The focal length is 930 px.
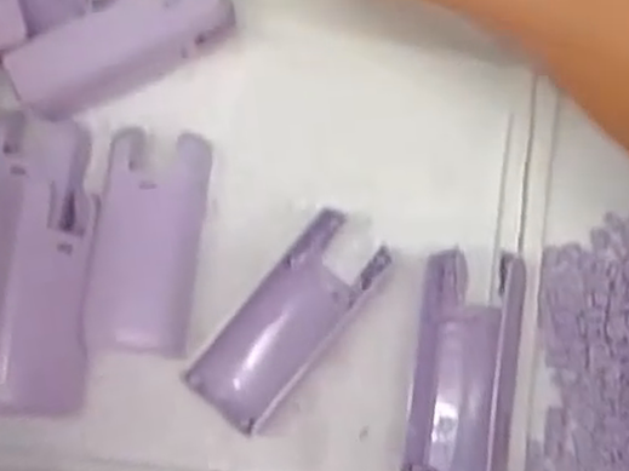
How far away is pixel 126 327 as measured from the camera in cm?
44.9

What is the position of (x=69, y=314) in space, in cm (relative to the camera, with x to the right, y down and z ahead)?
(-11.4, 3.7, 43.7)

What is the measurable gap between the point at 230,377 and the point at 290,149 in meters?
0.115

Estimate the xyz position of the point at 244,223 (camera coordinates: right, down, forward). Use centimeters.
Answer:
(-3.5, -0.6, 46.0)

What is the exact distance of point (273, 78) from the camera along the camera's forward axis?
0.465 meters

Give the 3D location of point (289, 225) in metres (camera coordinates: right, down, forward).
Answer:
(-0.012, -0.005, 0.458)

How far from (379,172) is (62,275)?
0.159 metres

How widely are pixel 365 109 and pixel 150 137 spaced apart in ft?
0.356

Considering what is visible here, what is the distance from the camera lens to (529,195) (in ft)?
1.471

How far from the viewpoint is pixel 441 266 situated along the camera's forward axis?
44.5 cm

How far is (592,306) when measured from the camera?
43.7 cm

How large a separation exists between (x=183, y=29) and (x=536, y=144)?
0.583ft

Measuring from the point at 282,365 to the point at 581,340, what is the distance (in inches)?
5.62

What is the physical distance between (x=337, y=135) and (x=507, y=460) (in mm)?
178

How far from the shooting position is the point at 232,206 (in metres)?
0.461

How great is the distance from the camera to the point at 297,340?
442 mm

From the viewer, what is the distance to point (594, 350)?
432 millimetres

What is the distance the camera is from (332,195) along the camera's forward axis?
46.1 cm
